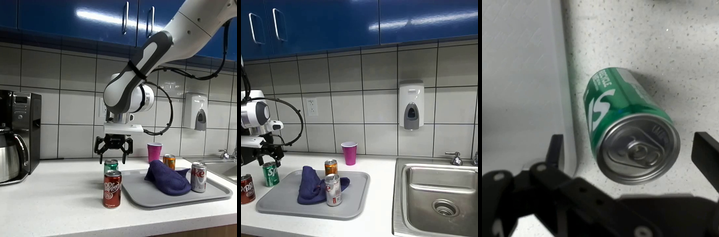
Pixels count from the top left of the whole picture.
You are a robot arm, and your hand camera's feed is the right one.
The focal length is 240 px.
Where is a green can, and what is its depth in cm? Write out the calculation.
Location: (628, 128)
Edges: (590, 142), (660, 108)
Apparent size = √((660 − 590)² + (142 − 108)²) = 78 px
Physical size ≈ 4.9 cm
Depth = focal length × physical size / apparent size = 240 × 4.9 / 78 = 15.1 cm
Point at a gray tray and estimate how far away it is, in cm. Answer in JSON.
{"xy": [501, 72], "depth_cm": 22.8}
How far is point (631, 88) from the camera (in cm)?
17.6
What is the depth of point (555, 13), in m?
0.195
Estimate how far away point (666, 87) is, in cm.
24.4
